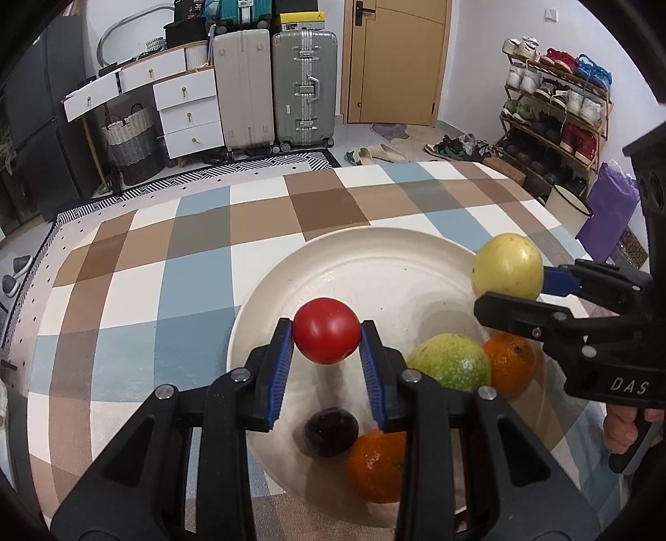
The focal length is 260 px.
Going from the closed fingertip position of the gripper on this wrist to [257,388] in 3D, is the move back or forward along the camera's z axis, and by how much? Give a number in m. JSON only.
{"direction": "back", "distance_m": 0.054}

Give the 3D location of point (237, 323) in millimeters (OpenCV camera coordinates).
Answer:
(-51, 35, 137)

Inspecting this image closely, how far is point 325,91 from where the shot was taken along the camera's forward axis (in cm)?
131.1

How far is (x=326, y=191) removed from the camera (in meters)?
0.283

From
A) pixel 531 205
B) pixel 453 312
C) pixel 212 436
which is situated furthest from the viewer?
pixel 531 205

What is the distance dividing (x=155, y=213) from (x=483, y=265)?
0.332 m

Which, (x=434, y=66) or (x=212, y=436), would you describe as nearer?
(x=212, y=436)

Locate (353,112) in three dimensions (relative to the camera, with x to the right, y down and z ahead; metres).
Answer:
(0.262, -1.407, 2.117)

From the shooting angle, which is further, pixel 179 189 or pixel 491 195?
pixel 179 189

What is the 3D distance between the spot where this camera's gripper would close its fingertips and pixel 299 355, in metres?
0.035

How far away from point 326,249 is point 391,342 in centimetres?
8.2

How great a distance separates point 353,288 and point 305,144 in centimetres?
155.3

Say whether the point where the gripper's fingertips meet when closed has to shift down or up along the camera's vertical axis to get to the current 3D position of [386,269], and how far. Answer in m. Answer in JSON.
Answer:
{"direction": "up", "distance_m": 0.028}

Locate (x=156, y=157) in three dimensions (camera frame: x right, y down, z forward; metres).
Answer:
(-1.141, -0.701, 1.350)

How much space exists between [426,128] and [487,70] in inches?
37.59

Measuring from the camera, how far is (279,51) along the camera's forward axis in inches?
42.33

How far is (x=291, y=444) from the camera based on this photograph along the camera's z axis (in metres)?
0.111

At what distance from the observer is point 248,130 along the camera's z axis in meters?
1.389

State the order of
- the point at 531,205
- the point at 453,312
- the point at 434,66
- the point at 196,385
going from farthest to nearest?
the point at 434,66 → the point at 531,205 → the point at 453,312 → the point at 196,385

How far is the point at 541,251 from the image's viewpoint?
229 millimetres

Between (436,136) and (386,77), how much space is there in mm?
750

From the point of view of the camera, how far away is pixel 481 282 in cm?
12.4

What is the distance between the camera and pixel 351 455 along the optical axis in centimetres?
9.1

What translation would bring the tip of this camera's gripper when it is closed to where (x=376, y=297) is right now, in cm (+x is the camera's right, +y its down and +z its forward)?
(3.6, -0.9, 5.0)

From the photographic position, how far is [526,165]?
3.632 feet

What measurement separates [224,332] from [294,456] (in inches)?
3.75
